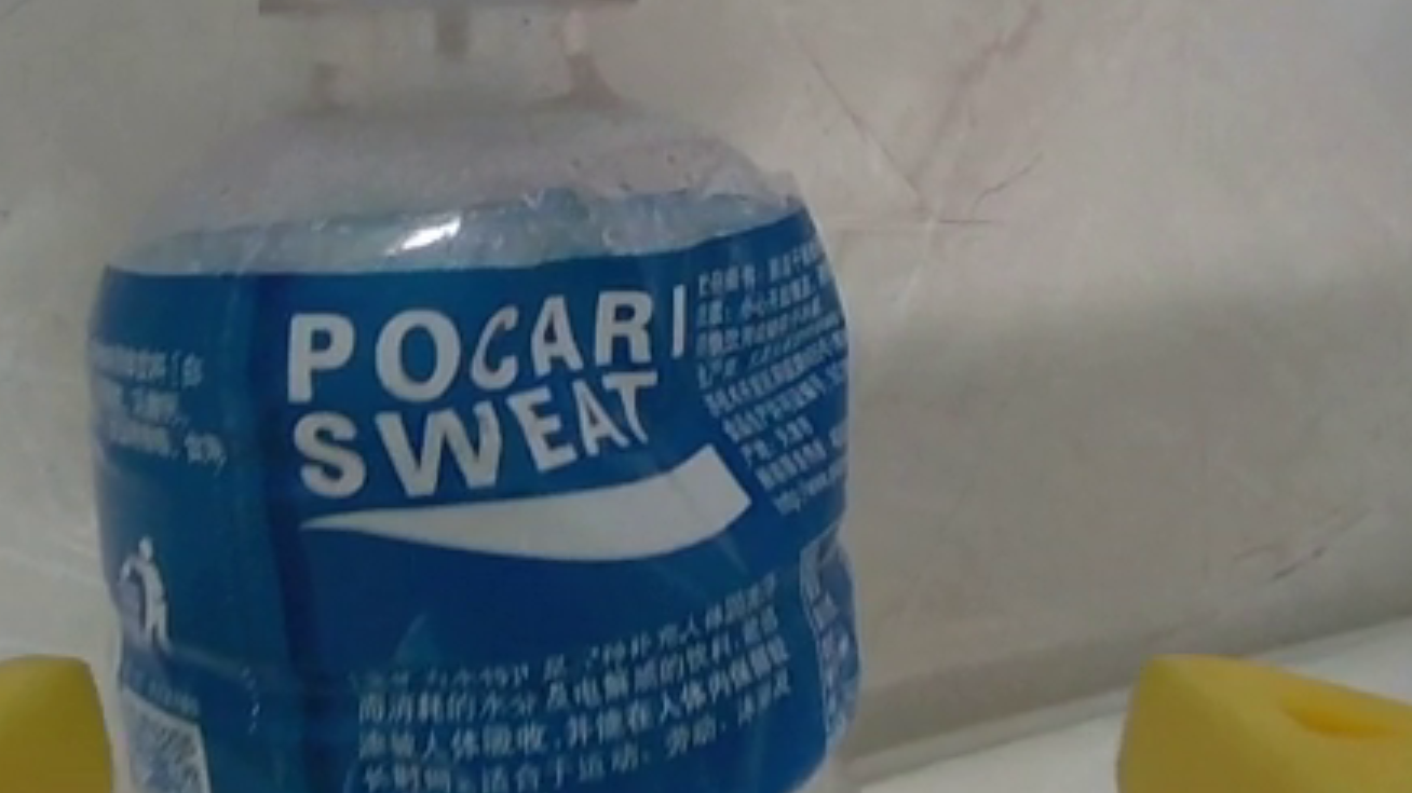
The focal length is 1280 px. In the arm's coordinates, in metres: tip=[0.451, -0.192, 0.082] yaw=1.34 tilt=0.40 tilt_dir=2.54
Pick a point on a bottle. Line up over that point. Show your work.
Bottle: at (467, 370)
Going straight down, the gripper lands at: (614, 724)
Offset right in the picture ≈ -0.010 m
Offset up in the picture ≈ 0.026 m
Picture right, in the arm's axes = (cos(yaw), sin(yaw)) = (cos(1.34), sin(1.34)) = (0.229, 0.973)
Picture up, in the arm's axes = (-sin(yaw), cos(yaw)) = (-0.973, 0.229)
Move = offset right * picture right + offset up * picture up = -0.010 * (0.229, 0.973) + 0.026 * (-0.973, 0.229) = (-0.028, -0.004) m
Goal = tip + move = (0.451, -0.192) + (-0.028, -0.004) = (0.423, -0.196) m
Distance to move = sqrt((-0.028)^2 + (-0.004)^2) = 0.028 m
Already lined up (within 0.02 m)? 0.028 >= 0.02, so no
